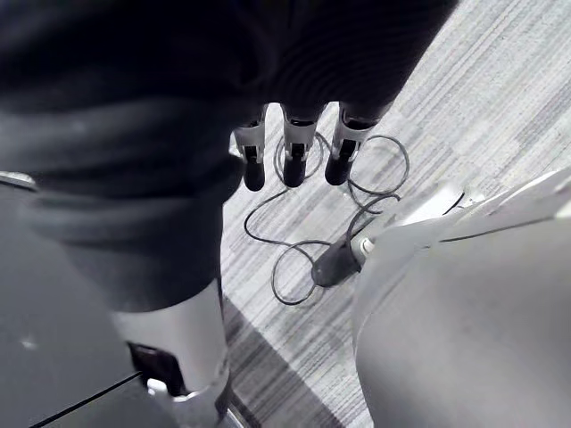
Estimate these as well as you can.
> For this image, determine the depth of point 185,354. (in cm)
~6.6 centimeters
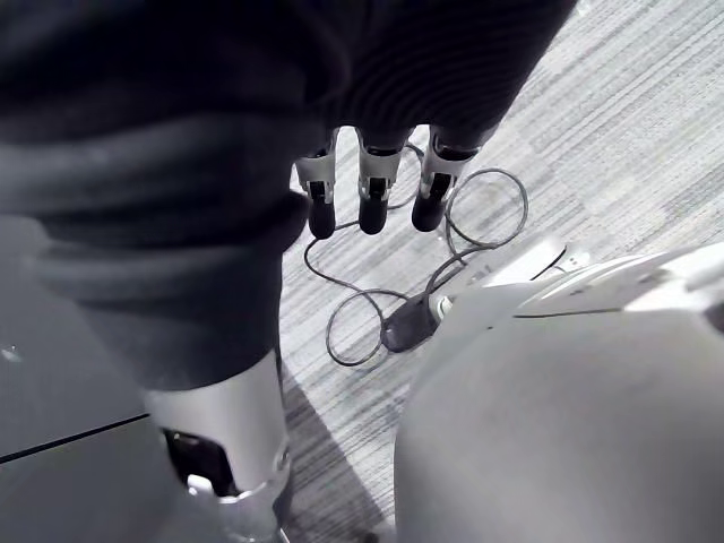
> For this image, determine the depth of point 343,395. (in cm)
~57.5 centimeters
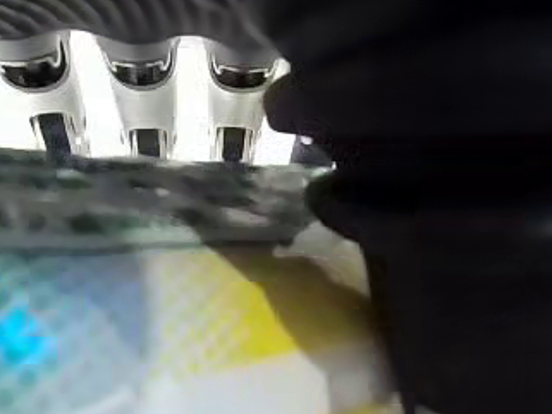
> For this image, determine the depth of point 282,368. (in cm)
~6.1 centimeters
